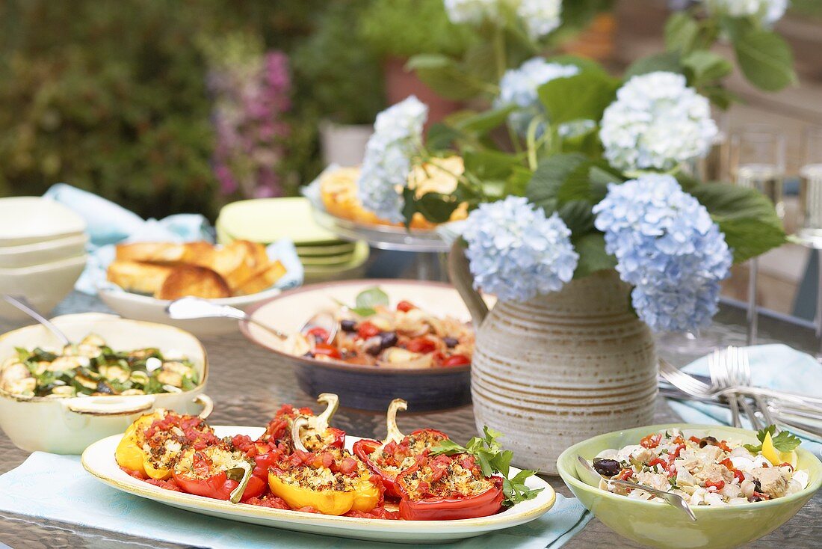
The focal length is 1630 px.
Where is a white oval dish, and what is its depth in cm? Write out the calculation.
Pixel: (158, 309)
Opposite edges: (103, 302), (279, 294)
Size in pixels = √((279 - 103)² + (302 - 294)²) = 176 px
Physical size ≈ 21.3 cm
Depth = focal length × physical size / size in pixels = 1630 × 21.3 / 176 = 197.3 cm
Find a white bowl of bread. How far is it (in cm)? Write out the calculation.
Pixel: (190, 277)
Opposite edges: (99, 288), (285, 271)
Size in pixels = √((285 - 99)² + (288 - 271)²) = 187 px
Physical size ≈ 23.2 cm
Depth = focal length × physical size / size in pixels = 1630 × 23.2 / 187 = 202.2 cm
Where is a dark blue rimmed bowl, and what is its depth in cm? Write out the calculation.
Pixel: (359, 376)
Opposite edges: (241, 321), (470, 375)
Size in pixels = √((470 - 241)² + (375 - 321)²) = 235 px
Physical size ≈ 25.2 cm
Depth = focal length × physical size / size in pixels = 1630 × 25.2 / 235 = 174.8 cm
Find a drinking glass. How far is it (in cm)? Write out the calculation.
Pixel: (761, 177)
Opposite edges: (753, 343), (759, 124)
Size in pixels = √((759 - 753)² + (343 - 124)²) = 219 px
Physical size ≈ 26.2 cm
Depth = focal length × physical size / size in pixels = 1630 × 26.2 / 219 = 195.0 cm
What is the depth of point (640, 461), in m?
1.492
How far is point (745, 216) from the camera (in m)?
1.548
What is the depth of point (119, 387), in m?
1.693
